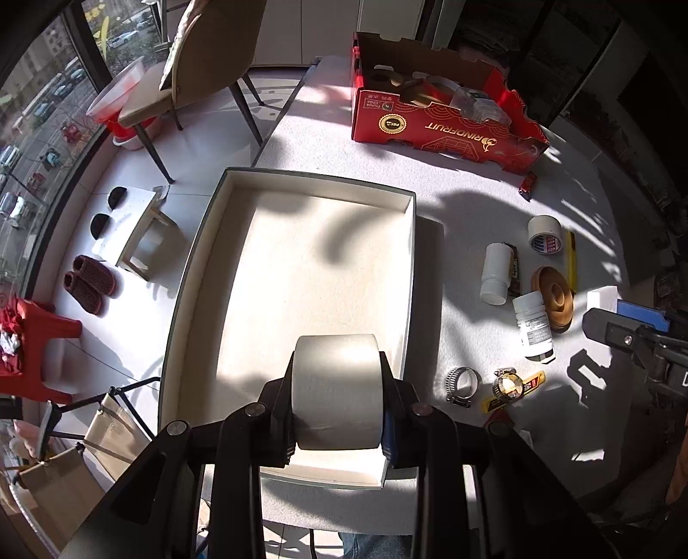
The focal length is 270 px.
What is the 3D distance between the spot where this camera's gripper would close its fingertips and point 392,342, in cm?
12.2

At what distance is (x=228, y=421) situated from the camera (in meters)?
0.07

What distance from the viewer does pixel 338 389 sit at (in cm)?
8.1

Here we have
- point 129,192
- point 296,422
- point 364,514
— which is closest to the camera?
point 296,422

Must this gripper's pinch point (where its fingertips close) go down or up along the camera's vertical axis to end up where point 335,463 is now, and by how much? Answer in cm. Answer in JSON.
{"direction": "down", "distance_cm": 12.5}

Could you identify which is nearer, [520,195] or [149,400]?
[520,195]

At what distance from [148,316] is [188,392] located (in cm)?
73.7

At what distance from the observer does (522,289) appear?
10.74 inches

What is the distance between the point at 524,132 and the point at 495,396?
398 millimetres

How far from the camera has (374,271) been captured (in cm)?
26.0

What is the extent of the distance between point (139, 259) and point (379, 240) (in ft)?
3.16

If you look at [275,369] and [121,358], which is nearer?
[275,369]

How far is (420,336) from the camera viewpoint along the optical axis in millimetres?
251

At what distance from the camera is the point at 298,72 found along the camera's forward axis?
1147mm

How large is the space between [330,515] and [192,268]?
28.0cm

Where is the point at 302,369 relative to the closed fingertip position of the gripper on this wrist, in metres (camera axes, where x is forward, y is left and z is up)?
(-0.046, 0.011, 0.010)

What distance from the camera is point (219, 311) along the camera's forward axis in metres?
0.24

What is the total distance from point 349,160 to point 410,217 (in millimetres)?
118

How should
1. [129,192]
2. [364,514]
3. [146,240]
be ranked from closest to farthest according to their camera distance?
[364,514] → [129,192] → [146,240]

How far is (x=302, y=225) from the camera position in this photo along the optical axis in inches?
10.54

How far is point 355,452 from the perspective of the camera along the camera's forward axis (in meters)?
0.22

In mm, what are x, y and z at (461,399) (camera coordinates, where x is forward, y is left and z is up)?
(230, -124, -106)

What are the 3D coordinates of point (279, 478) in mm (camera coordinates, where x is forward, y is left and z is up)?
(176, 48, -153)

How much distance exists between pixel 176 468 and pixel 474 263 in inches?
12.36

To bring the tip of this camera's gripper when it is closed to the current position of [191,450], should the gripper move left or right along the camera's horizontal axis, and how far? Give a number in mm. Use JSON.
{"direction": "left", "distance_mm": 43}

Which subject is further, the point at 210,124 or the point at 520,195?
the point at 210,124

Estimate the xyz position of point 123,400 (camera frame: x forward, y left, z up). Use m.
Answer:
(0.497, 0.581, -0.291)
